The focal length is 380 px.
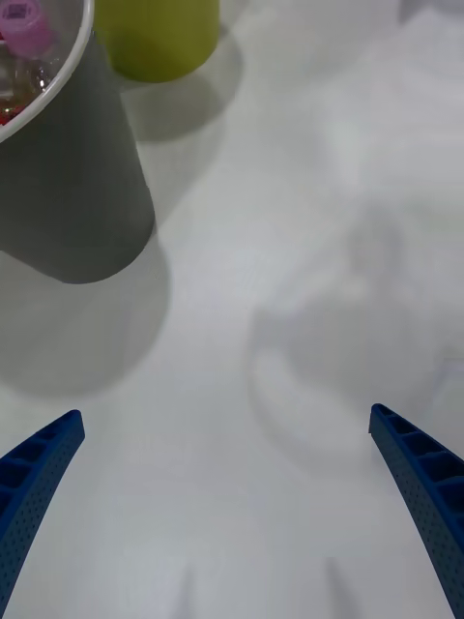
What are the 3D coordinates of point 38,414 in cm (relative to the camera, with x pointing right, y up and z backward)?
(-19.6, -10.5, -38.5)

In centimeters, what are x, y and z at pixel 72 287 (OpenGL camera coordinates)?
(-17.6, 2.6, -42.1)

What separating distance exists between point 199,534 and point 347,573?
0.434ft

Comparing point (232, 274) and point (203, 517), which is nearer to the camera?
point (203, 517)

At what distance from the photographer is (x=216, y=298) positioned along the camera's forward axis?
40.4 cm

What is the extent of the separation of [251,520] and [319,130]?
0.431 metres

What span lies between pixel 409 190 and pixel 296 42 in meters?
0.256

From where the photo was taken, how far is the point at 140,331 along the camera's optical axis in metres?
0.401

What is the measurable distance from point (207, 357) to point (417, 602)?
27.6cm

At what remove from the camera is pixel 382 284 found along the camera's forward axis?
0.394 meters

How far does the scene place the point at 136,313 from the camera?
0.406 metres

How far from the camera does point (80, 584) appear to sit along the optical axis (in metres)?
0.339

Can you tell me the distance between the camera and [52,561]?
34.6 centimetres

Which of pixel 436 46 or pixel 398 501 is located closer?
pixel 398 501

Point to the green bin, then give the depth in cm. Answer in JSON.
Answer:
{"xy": [156, 39], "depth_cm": 43.4}

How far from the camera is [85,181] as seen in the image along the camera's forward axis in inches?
10.99

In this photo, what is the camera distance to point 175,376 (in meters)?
0.384

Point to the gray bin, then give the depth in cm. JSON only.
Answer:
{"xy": [72, 194], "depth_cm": 27.9}

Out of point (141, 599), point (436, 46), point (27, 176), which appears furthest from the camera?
point (436, 46)
